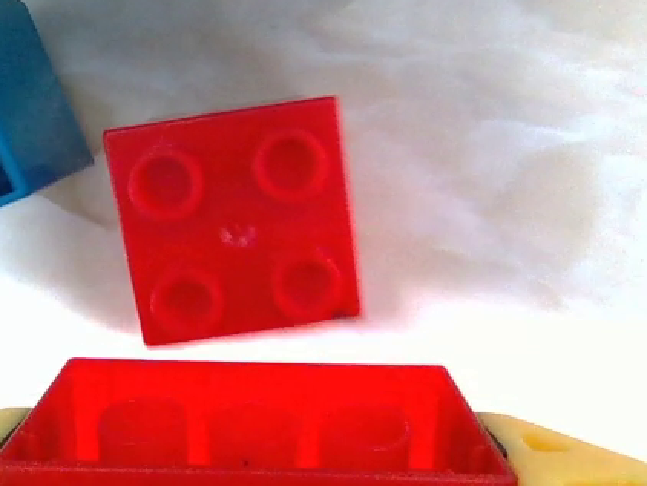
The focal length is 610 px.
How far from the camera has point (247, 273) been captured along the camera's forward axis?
3.23 inches

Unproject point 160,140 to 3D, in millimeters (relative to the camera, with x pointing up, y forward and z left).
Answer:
(14, 77, 22)

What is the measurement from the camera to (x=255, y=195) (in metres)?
0.080

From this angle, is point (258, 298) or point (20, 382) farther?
point (20, 382)

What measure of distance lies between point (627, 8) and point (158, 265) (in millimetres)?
101

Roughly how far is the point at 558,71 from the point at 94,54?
0.292 ft

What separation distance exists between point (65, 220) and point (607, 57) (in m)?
0.110

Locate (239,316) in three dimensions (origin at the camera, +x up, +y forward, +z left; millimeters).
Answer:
(-10, 83, 12)

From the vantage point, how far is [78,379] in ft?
0.300

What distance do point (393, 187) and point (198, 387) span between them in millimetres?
56

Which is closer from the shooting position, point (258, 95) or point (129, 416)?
point (129, 416)

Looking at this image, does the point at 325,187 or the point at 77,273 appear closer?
the point at 325,187

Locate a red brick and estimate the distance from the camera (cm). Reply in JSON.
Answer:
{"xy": [252, 445], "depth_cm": 8.9}

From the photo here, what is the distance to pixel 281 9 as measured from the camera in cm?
11.1

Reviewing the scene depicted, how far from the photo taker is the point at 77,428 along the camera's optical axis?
84mm

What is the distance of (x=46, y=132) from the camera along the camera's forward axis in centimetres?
8.6

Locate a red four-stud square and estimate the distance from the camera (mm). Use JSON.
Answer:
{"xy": [236, 220], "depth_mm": 80}

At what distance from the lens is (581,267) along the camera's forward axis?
5.18 inches

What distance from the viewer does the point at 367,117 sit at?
0.118 m
